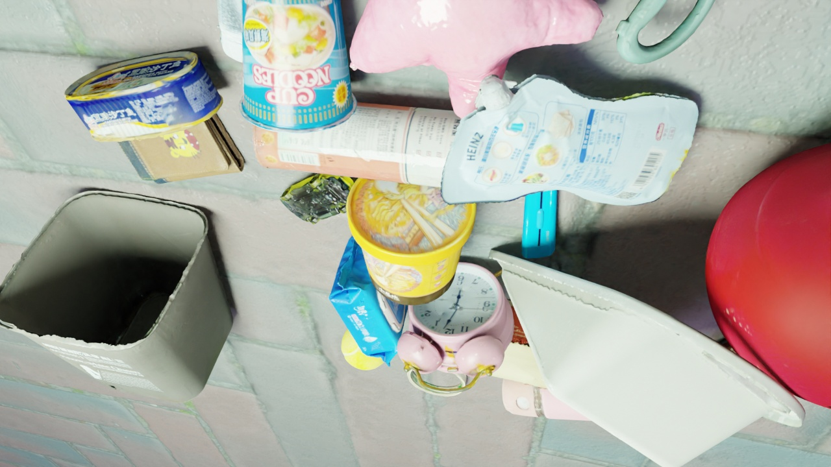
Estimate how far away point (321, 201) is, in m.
0.613
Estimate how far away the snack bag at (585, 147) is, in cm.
46.5
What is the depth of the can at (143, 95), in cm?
55.6
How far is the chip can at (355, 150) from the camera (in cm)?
53.1
